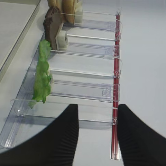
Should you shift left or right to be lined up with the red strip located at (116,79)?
right

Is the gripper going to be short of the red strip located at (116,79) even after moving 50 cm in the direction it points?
no

